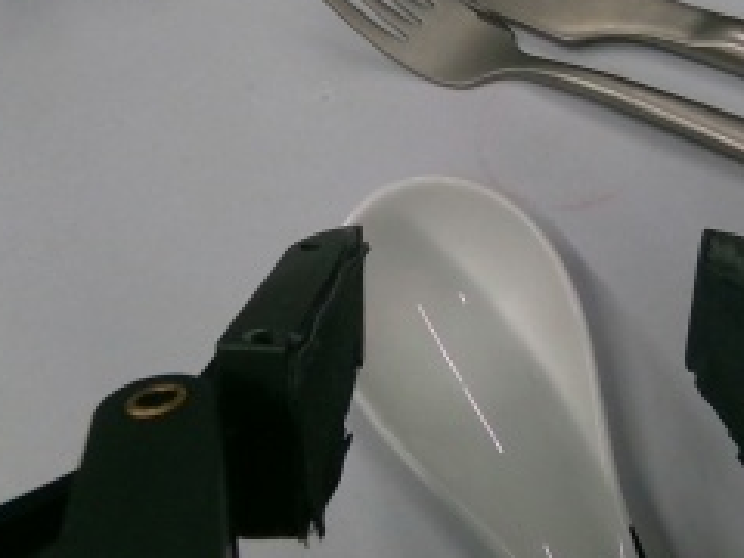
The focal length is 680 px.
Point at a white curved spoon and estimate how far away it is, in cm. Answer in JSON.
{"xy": [478, 385], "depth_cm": 10.4}
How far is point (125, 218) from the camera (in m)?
0.161
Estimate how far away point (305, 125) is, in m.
0.163
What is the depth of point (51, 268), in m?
0.159
